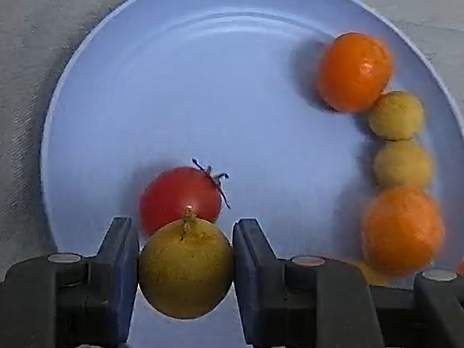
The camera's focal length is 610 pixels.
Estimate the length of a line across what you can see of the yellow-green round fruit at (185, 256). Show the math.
Real span ≈ 2.3 cm
Endpoints: (185, 218), (185, 319)
Apparent span = 319 − 218 = 101 px
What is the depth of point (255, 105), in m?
0.277
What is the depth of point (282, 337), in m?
0.097
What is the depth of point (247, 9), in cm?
29.2
